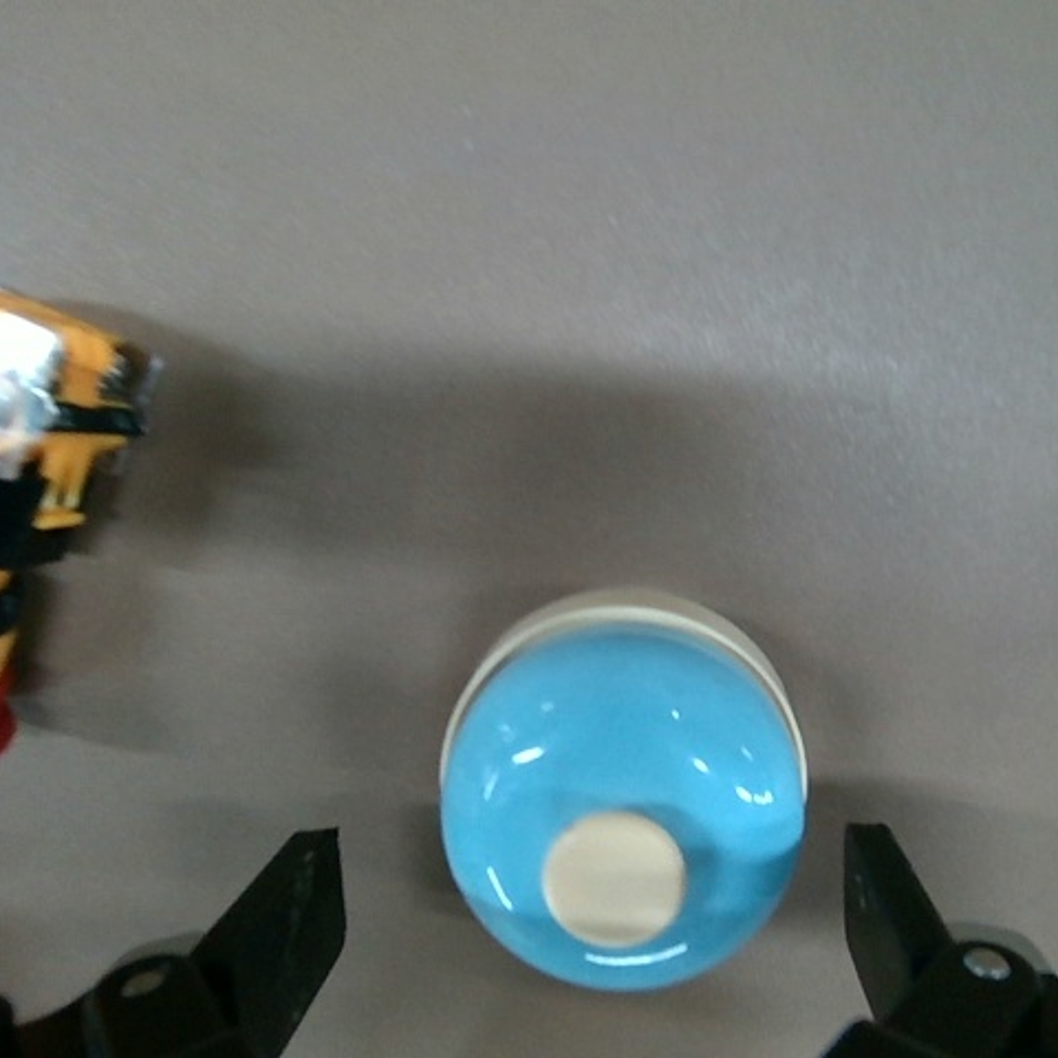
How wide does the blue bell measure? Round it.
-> 2 inches
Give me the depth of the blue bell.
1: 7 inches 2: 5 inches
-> 2
